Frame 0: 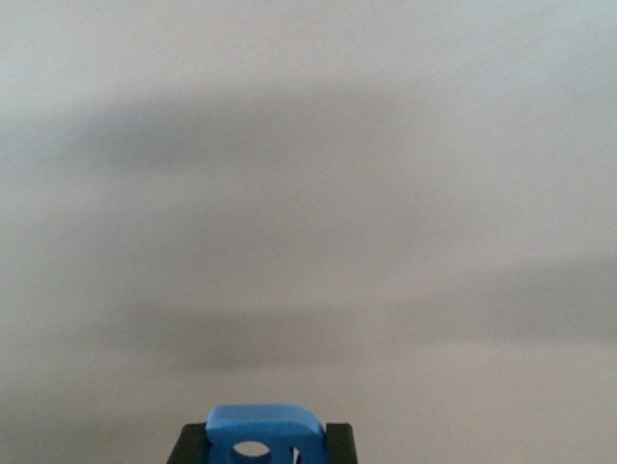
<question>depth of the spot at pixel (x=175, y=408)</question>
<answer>27.9 centimeters or so.</answer>
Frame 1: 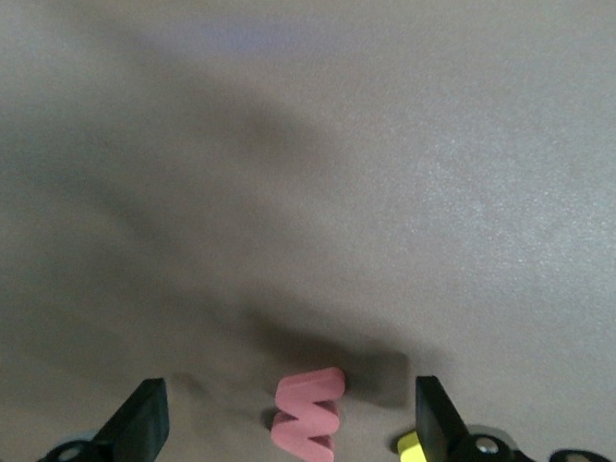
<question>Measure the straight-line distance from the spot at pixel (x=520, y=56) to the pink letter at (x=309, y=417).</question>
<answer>Around 14.4 centimeters.</answer>
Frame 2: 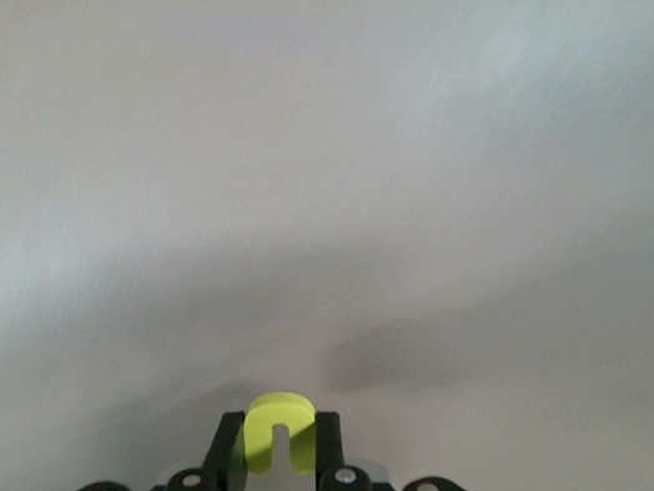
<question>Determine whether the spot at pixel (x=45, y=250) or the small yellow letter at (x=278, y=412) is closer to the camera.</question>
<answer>That's the small yellow letter at (x=278, y=412).</answer>
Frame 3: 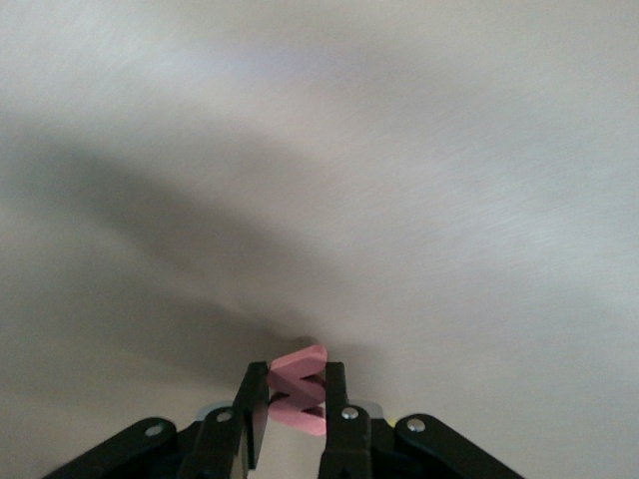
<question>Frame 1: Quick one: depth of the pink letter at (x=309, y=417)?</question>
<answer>Estimated at 15.0 centimeters.</answer>
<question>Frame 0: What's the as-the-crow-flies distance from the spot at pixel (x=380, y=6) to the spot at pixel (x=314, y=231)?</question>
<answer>I get 9.5 centimeters.</answer>
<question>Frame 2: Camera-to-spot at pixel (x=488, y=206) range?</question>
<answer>That's 19.9 centimeters.</answer>
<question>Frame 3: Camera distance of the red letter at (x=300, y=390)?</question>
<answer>The red letter at (x=300, y=390) sits about 15.4 centimeters away.</answer>
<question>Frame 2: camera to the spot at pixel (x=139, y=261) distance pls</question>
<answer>20.8 centimeters from the camera.</answer>
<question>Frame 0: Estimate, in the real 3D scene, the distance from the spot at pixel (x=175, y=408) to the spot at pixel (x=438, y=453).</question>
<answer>About 13.4 centimeters, straight-line.</answer>
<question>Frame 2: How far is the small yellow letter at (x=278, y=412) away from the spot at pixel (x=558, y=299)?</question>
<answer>It's about 12.9 centimeters.</answer>
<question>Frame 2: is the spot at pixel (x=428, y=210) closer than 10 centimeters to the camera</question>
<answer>no</answer>
